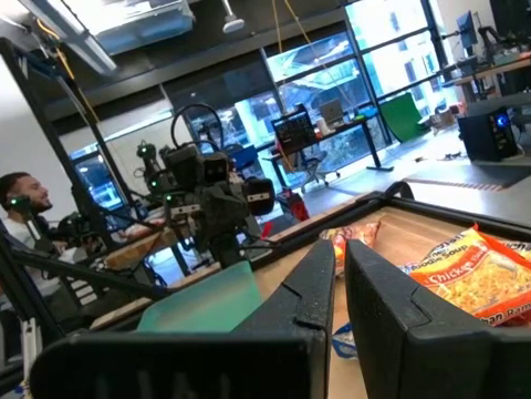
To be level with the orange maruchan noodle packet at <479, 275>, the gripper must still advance two hundred fourteen millimetres.
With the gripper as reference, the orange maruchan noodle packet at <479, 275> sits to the right.
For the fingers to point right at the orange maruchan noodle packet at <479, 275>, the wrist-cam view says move down.
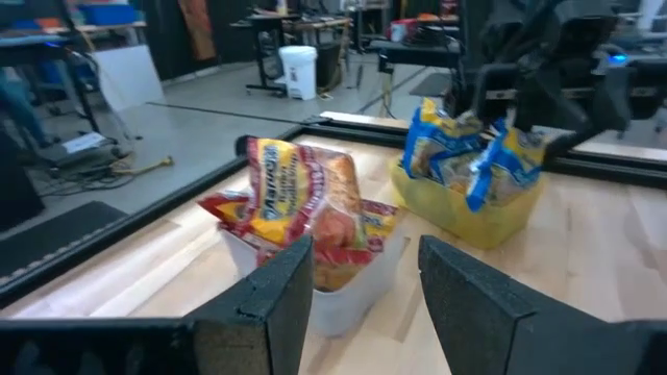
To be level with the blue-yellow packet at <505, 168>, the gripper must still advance two hundred seventy-eight millimetres.
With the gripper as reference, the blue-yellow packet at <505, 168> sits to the right.
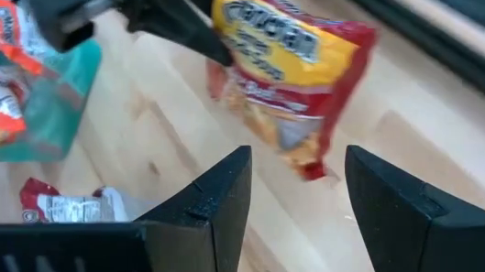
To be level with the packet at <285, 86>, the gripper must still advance seventy-one millimetres.
